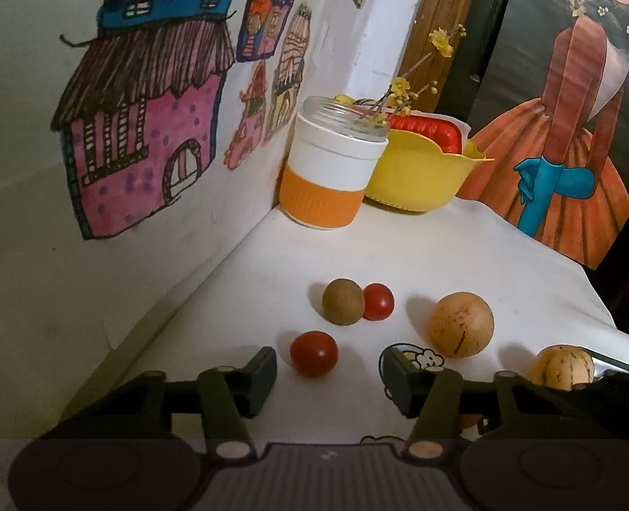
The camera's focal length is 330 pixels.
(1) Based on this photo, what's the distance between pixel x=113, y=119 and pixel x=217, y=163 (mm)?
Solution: 66 millimeters.
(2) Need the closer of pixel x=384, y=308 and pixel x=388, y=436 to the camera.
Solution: Pixel x=388, y=436.
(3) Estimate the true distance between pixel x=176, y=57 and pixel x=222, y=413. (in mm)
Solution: 110 millimeters.
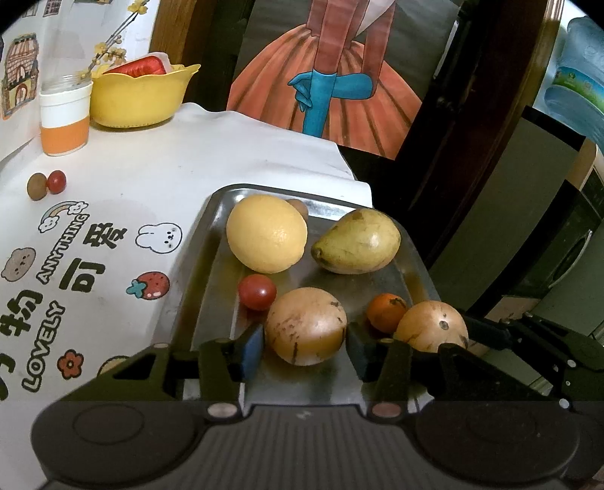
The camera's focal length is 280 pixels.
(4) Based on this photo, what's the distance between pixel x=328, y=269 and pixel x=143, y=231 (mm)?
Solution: 157 millimeters.
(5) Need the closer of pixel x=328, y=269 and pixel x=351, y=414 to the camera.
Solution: Pixel x=351, y=414.
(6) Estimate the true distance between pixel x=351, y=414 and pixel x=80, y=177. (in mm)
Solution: 342 millimeters.
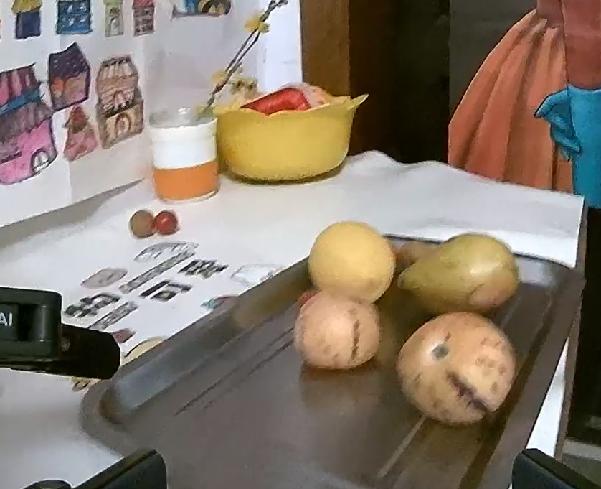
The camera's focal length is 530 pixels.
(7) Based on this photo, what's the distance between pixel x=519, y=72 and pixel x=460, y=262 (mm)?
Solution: 698 millimeters.
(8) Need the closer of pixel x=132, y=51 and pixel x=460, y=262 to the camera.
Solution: Pixel x=460, y=262.
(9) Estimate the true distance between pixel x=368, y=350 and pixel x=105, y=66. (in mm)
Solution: 456 millimeters.
